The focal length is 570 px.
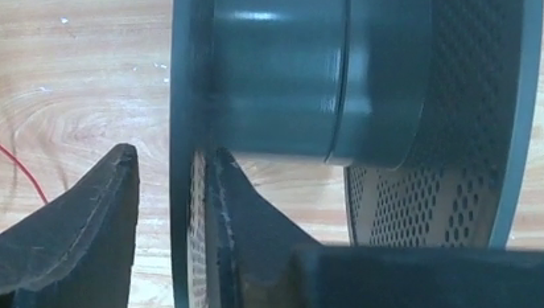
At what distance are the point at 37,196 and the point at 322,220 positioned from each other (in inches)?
6.29

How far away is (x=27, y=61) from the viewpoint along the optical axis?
0.971 feet

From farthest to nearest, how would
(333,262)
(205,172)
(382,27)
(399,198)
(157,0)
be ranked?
(157,0) → (399,198) → (382,27) → (205,172) → (333,262)

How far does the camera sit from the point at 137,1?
292mm

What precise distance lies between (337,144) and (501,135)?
6.0 centimetres

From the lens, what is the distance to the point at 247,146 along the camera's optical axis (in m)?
0.171

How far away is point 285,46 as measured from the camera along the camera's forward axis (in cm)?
15.4

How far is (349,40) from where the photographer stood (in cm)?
15.6

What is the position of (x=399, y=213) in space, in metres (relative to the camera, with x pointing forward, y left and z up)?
(0.183, -0.038, -0.017)

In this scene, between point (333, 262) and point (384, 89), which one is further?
point (384, 89)

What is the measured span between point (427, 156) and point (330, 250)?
0.129 m

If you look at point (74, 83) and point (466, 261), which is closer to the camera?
point (466, 261)

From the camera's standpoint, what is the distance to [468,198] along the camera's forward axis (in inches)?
5.31

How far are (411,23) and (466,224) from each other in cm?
5.6

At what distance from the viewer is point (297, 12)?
0.501 ft

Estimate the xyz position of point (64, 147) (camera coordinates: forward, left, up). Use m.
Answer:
(0.306, 0.116, 0.003)

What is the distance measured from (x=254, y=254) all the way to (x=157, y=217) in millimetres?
245

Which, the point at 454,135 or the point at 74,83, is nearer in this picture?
the point at 454,135

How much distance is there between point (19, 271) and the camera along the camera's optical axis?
6.8cm

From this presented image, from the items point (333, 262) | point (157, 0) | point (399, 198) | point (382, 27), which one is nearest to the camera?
point (333, 262)

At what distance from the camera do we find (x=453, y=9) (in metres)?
0.142

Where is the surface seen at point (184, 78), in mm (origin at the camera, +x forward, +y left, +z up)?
(111, 18, 15)
